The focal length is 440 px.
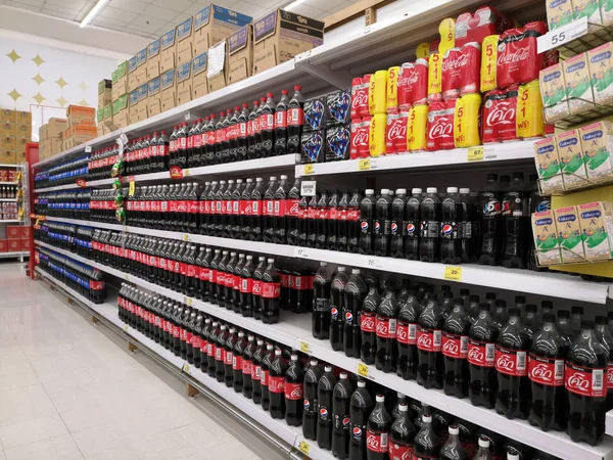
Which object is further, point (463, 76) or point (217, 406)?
point (217, 406)

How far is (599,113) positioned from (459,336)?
0.84m

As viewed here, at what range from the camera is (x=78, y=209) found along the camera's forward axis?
596 cm

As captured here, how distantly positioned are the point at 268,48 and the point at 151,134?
73.7 inches

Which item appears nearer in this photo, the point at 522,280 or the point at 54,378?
the point at 522,280

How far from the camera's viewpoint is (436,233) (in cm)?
169

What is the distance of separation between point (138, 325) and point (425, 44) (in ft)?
11.5

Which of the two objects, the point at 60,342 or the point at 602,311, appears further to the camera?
the point at 60,342

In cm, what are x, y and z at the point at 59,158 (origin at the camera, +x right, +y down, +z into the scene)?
(-391, -112, 697)

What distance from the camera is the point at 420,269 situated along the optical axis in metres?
1.70

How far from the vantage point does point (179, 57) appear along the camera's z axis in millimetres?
3598

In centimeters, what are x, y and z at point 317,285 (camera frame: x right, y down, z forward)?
(6, 29, 230)

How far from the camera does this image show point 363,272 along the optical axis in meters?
2.37

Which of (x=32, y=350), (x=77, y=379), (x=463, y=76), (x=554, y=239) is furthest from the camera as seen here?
(x=32, y=350)

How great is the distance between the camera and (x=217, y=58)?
310 cm

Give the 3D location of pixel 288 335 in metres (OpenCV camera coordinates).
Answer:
(-0.10, 0.57, 2.36)

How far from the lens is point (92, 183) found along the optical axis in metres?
5.22

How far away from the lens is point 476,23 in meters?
1.60

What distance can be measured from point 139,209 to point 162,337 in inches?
47.1

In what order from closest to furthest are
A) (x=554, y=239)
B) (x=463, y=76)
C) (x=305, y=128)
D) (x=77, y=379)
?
(x=554, y=239), (x=463, y=76), (x=305, y=128), (x=77, y=379)

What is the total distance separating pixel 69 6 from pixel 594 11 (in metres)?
9.36

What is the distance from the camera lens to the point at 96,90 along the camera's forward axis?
37.3 ft

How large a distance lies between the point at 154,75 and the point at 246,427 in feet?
9.93
